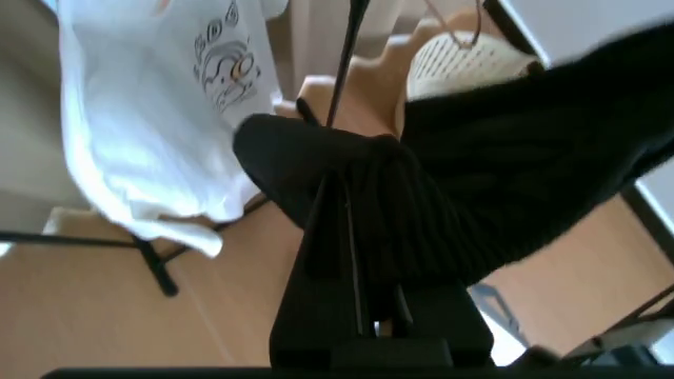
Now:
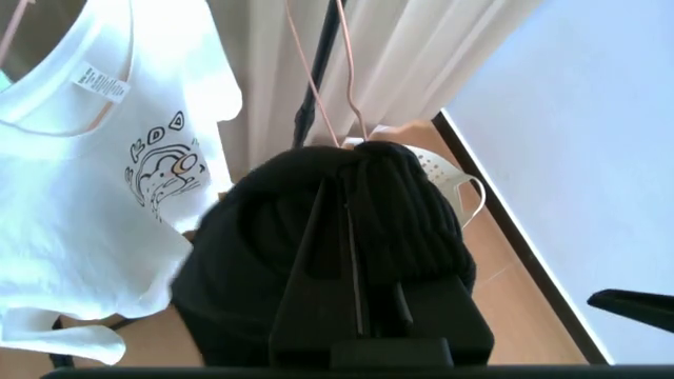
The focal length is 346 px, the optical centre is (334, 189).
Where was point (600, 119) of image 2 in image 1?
out of view
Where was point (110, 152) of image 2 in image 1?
[179, 44]
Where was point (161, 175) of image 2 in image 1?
[222, 80]
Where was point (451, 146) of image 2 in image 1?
[507, 33]
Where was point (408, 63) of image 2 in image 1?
out of view
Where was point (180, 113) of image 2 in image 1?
[233, 4]
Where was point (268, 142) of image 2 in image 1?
[310, 48]
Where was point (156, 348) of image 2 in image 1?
[234, 257]
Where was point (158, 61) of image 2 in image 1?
out of view
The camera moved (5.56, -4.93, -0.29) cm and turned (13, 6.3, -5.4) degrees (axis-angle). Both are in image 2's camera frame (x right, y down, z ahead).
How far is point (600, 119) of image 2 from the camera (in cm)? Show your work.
Match in image 1: out of view, so can't triangulate
Estimated depth ≈ 109.0 cm
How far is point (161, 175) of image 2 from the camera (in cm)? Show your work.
Match in image 1: (222, 80)
Lens distortion: small
With the camera's turn undone = (222, 80) rotated by (-13, -6.3, 5.4) degrees = (192, 148)
Shift in x = 192 − 161 = 31 px
Pixels from centre = 192 − 334 = -142 px
Depth = (focal length × move right − pixels from centre × move ahead) ÷ shift = (346 × 5.56 − (-142) × (-0.29)) ÷ 31 = (1923.76 − 41.18) ÷ 31 = 1882.58 ÷ 31 = 60.7 cm
